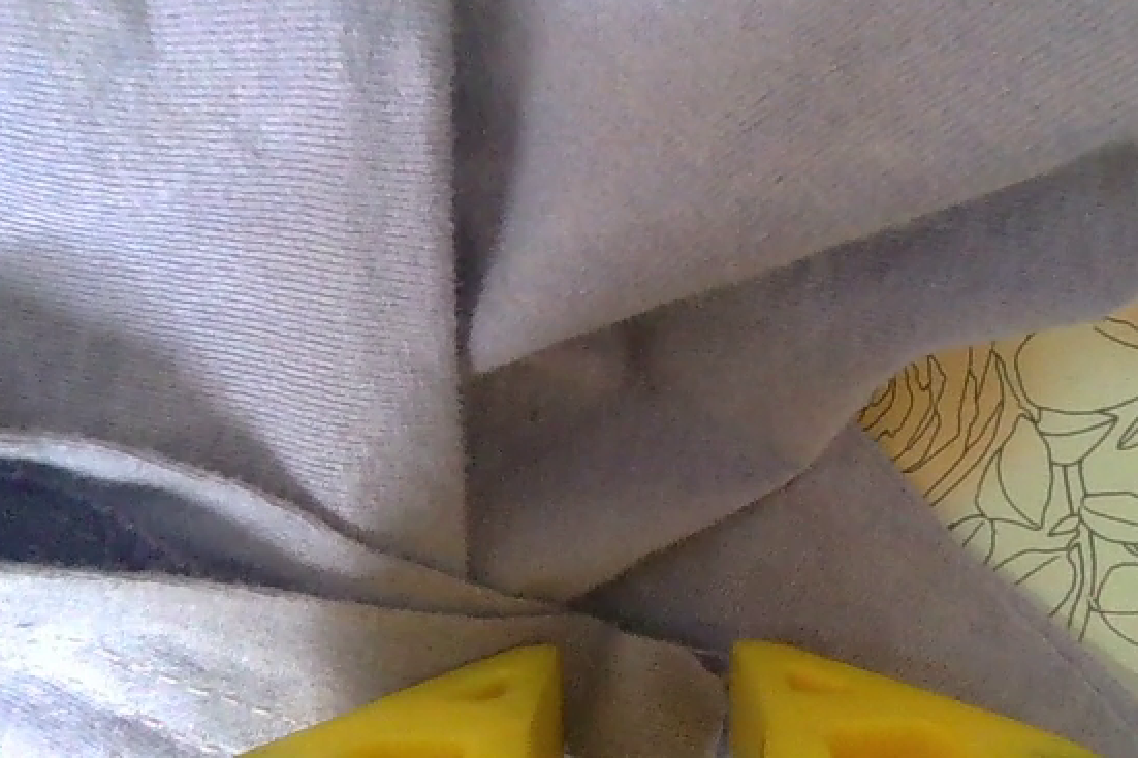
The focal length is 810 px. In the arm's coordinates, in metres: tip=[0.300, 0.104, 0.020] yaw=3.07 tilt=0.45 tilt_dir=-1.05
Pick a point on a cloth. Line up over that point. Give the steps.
Cloth: at (457, 248)
Spot straight below the gripper: (646, 680)
Gap right in the picture ≈ -0.010 m
Gap up in the picture ≈ 0.048 m
Picture right, in the arm's axes = (cos(yaw), sin(yaw)) = (cos(3.07), sin(3.07)) = (-0.997, 0.072)
Picture up, in the arm's axes = (-sin(yaw), cos(yaw)) = (-0.072, -0.997)
Move = gap right · picture right + gap up · picture up = -0.010 · (-0.997, 0.072) + 0.048 · (-0.072, -0.997) = (0.007, -0.049) m
Target = tip + move = (0.300, 0.104) + (0.007, -0.049) = (0.307, 0.055) m
Distance to move = √(0.007² + (-0.049)²) = 0.049 m
Lined up to begin with (within 0.02 m)? 0.049 ≥ 0.02, so no
